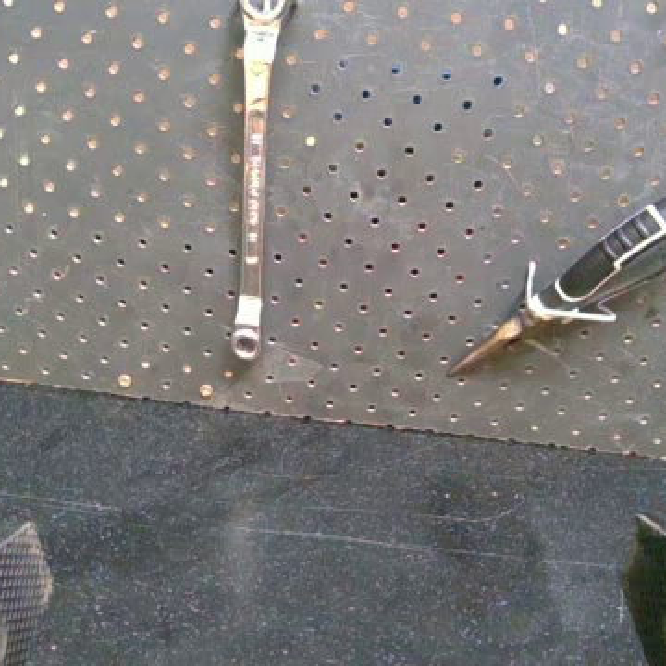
The wrench at pixel <250, 171> closer than 100 millimeters to the fingertips? Answer in JSON.
Answer:
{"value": false}
